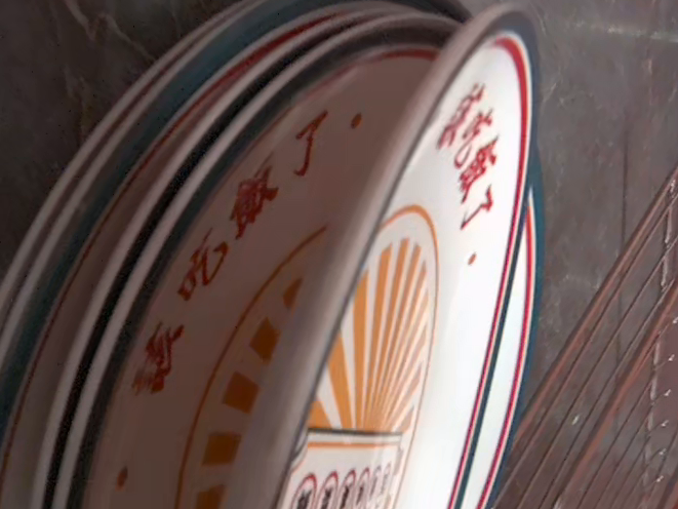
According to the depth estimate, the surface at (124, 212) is 9.9cm from the camera.
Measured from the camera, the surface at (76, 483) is 9.7cm away.
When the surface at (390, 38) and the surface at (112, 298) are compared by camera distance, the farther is the surface at (390, 38).
